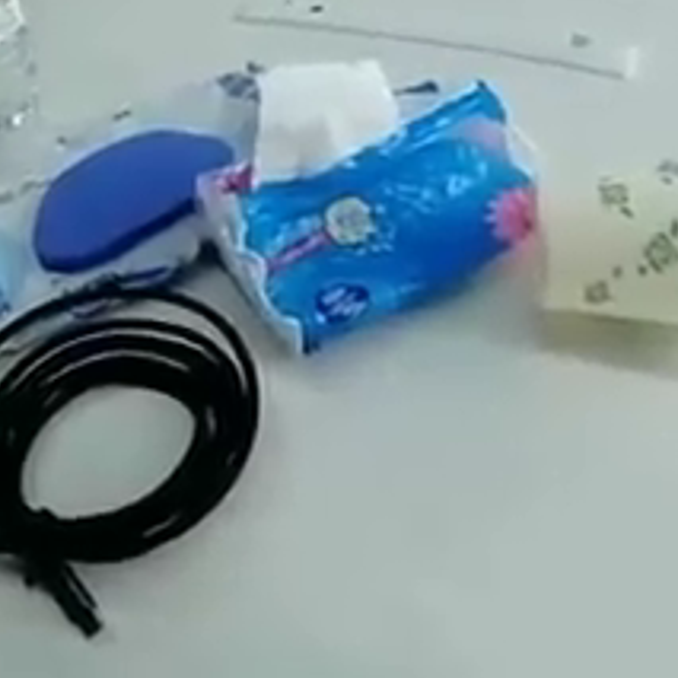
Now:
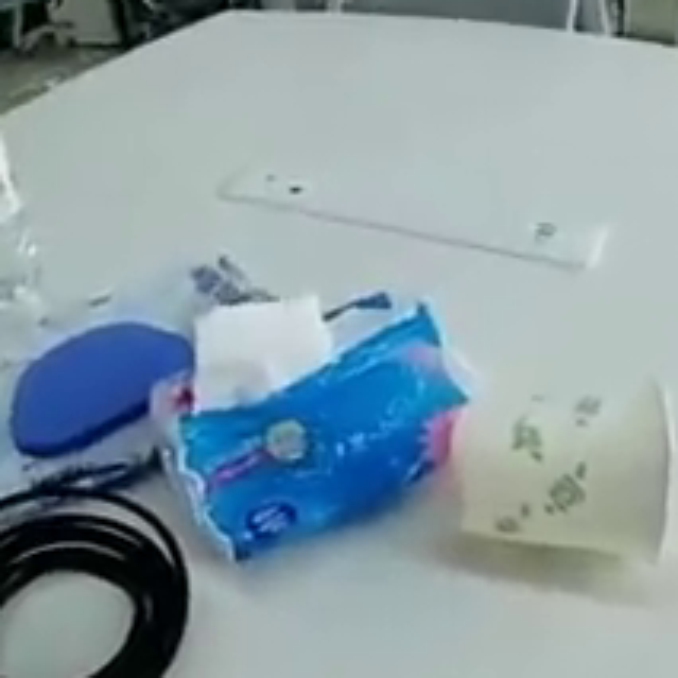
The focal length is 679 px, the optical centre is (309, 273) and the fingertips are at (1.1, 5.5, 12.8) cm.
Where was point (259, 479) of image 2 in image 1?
[321, 261]
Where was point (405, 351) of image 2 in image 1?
[466, 127]
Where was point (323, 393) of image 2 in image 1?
[388, 164]
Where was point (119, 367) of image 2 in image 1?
[151, 173]
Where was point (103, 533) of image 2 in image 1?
[152, 339]
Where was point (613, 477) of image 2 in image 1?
out of view
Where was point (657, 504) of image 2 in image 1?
out of view
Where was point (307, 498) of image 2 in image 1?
[376, 277]
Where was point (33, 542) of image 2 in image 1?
[71, 357]
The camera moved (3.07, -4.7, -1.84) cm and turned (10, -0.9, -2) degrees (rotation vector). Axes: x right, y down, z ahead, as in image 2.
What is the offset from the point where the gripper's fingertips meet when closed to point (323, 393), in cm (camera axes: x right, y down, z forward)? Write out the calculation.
Match in image 1: (388, 164)
Lens distortion: small
With the camera's turn undone = (388, 164) rotated by (-10, 0.9, 2) degrees = (399, 286)
Disparity in y = 286 − 393 = -107 px
Pixels from centre = 286 − 273 = 13 px
Depth = (focal length × move down − pixels from centre × move ahead) / disparity = (679 × (-4.7) − 13 × (-1.84)) / (-107) = (-3191.3 − (-23.92)) / (-107) = -3167.38 / (-107) = 29.6 cm
Right of the camera = (x − centre x) × depth / focal length = (323 − 309) × 29.6 / 679 = 0.6 cm
Down from the camera = (y − centre y) × depth / focal length = (393 − 273) × 29.6 / 679 = 5.2 cm
Offset = (right, down, depth) − fingertips = (0.6, 5.2, 29.6) − (1.1, 5.5, 12.8) = (-0.5, -0.3, 16.8) cm
If I closed now, would that point be between the fingertips? no
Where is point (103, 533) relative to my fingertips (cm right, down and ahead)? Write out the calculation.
Match in image 1: (152, 339)
Lens distortion: too large to triangulate
Estimated depth ≈ 28.2 cm
Right of the camera ≈ -9.4 cm
Down from the camera ≈ 11.8 cm
Offset = (right, down, depth) − fingertips = (-9.4, 11.8, 28.2) − (1.1, 5.5, 12.8) = (-10.5, 6.3, 15.4) cm
If I closed now, would that point be between the fingertips? no
